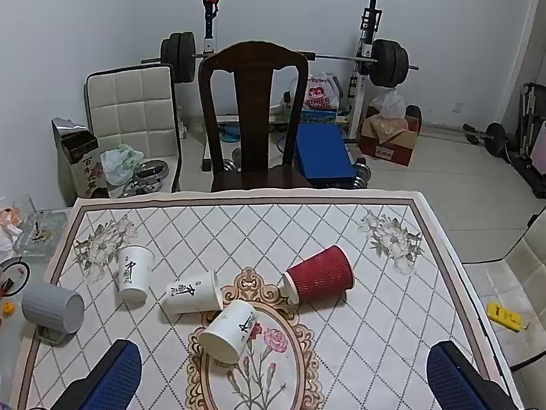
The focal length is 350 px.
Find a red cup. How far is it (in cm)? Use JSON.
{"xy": [321, 277], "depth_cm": 59.0}
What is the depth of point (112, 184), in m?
1.242
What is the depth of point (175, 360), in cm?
52.9
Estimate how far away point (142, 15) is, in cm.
174.6
